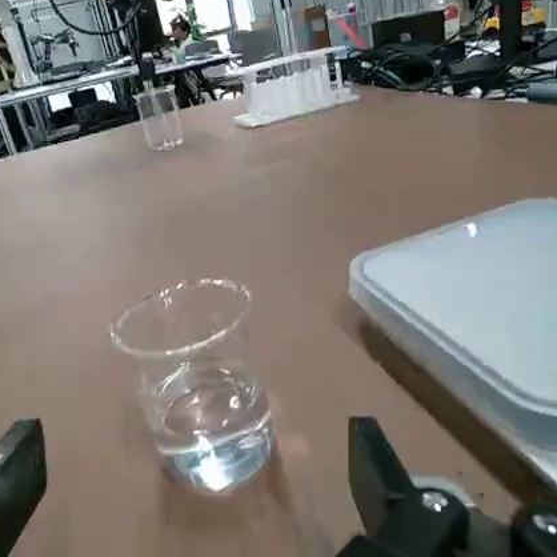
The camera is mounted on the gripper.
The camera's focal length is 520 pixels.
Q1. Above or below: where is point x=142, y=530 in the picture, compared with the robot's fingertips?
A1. below

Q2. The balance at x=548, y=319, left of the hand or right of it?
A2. right

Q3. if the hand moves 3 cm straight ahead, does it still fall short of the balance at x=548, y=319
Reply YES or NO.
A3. YES

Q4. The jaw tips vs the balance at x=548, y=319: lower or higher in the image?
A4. lower

